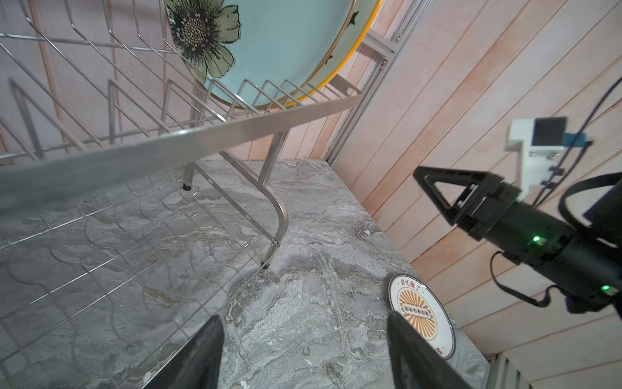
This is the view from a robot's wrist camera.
Compared with the fingertips, the dish rack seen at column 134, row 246 sits off to the side by 0.268 metres left.
The forward distance from the fingertips along the approach axis to the dish rack is 0.211 metres.
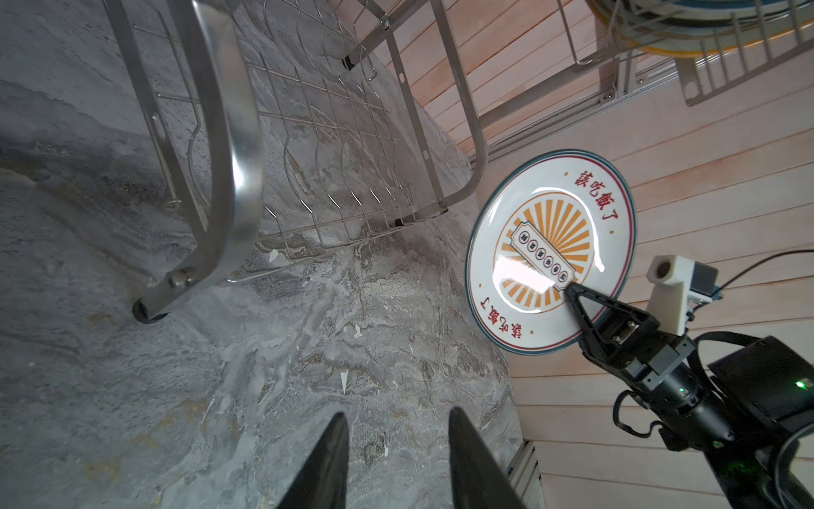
Compared with the fingertips, the dish rack seen at column 335, row 147 sits off to the side by 0.078 metres left.
The forward distance from the fingertips along the approach axis to the plate seen at column 555, row 227 is 0.241 metres.
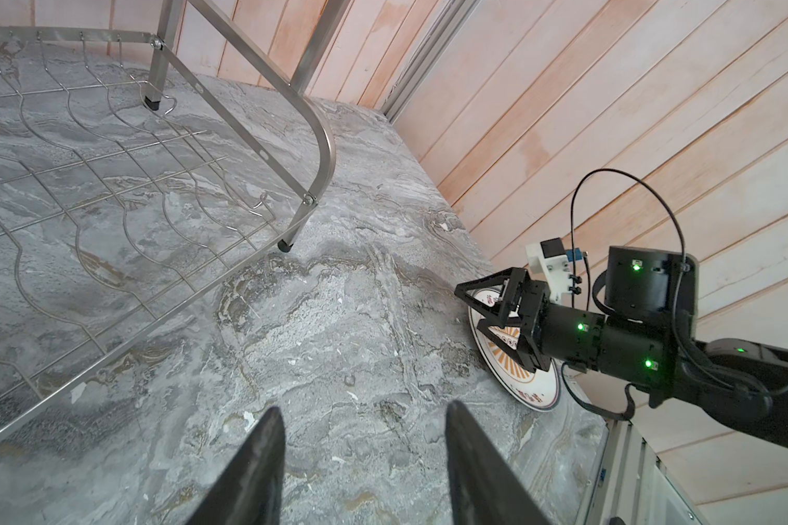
Compared with the fingertips, the dish rack seen at column 47, row 172 sits off to the side by 0.274 metres left.
The forward distance from the fingertips along the approach axis to the dish rack seen at column 47, row 172 is 0.224 metres.
